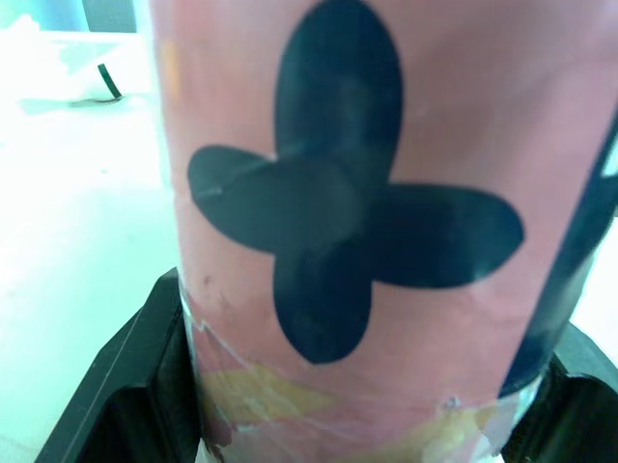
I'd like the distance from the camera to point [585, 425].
Roughly 6.1 cm.
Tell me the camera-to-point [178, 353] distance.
Roughly 6.5 cm.
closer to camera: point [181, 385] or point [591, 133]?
Point [591, 133].
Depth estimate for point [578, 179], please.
Roughly 4.6 cm.
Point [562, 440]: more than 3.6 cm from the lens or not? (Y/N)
Y.
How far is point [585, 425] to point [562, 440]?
Roughly 0.5 cm.
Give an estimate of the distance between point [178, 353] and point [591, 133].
Roughly 6.8 cm.
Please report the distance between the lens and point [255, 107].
Roughly 4.5 cm.
